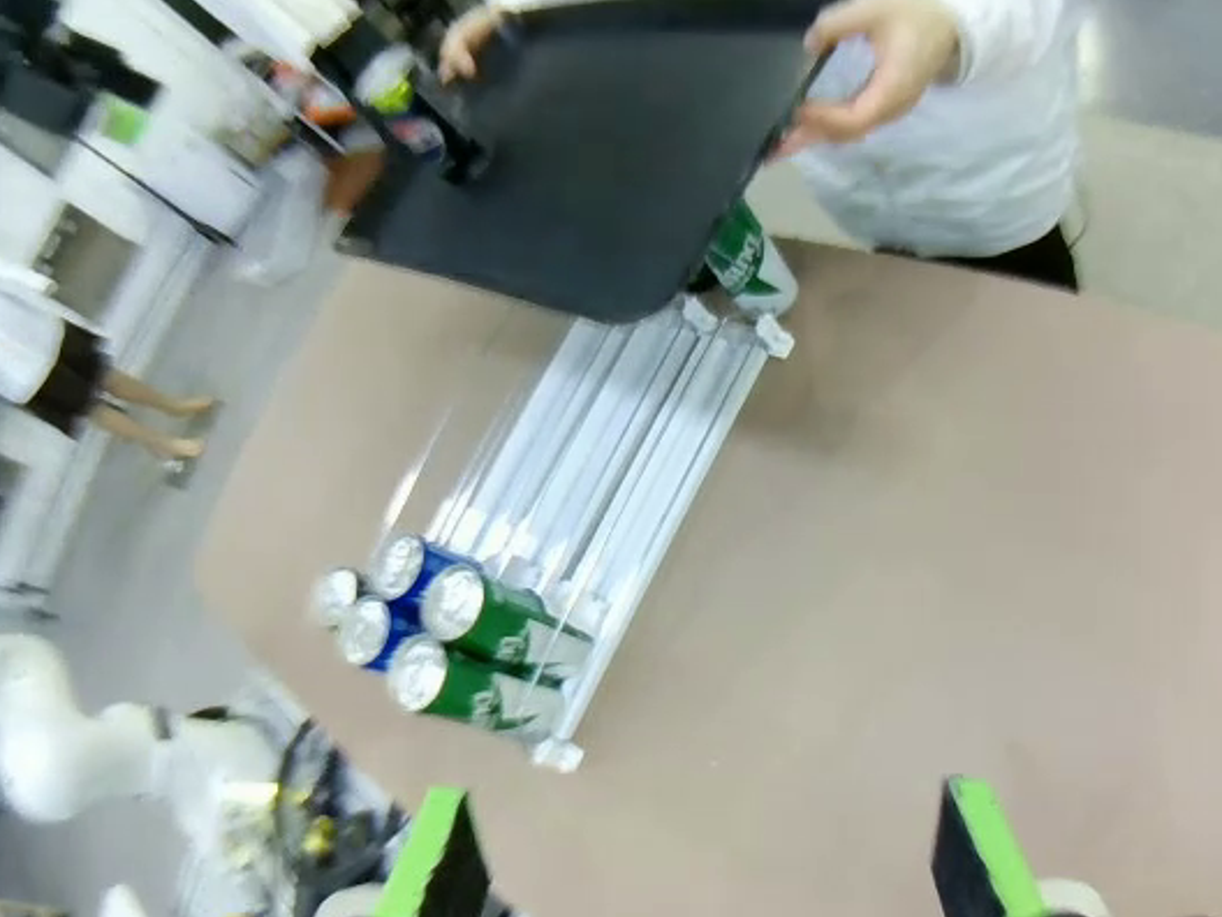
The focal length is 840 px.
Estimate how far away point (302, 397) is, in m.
0.970
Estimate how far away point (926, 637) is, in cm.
53.8
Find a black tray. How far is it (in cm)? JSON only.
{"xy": [626, 119], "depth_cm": 55.3}
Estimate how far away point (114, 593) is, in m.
2.916
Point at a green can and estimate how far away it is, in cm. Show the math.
Pixel: (482, 617)
Edges: (490, 661), (520, 591)
Apparent size = √((520 − 490)² + (661 − 591)²) = 76 px
Actual size ≈ 5.2 cm
Distance from the camera = focal length × actual size / apparent size = 840 × 5.2 / 76 = 57.5 cm
